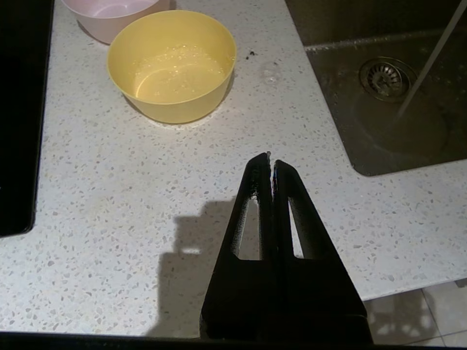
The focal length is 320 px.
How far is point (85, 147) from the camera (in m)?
0.301
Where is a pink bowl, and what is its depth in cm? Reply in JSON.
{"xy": [108, 20], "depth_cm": 31.8}
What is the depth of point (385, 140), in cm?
56.1
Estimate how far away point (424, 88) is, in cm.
61.1
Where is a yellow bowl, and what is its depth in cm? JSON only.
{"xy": [170, 55], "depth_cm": 33.5}
